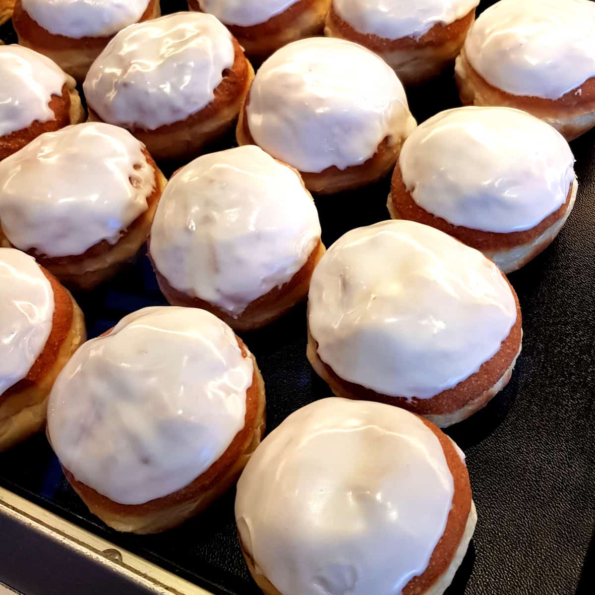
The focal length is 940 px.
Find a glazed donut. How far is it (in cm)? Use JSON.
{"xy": [156, 417], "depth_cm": 35.0}
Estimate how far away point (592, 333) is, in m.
0.409
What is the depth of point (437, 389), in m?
0.361
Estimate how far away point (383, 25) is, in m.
0.465
